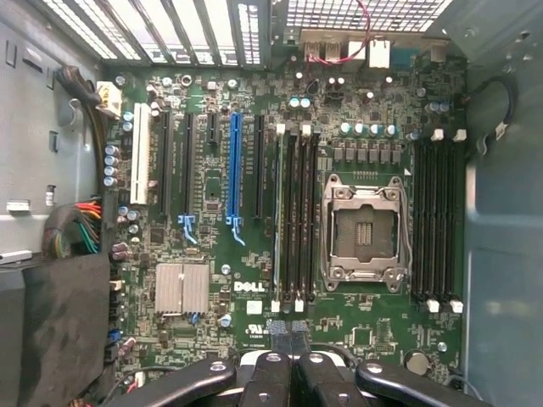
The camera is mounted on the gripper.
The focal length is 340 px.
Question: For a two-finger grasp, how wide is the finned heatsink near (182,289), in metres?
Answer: The finned heatsink near (182,289): about 0.045 m.

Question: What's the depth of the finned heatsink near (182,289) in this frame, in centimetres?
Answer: It's about 28.8 cm away.

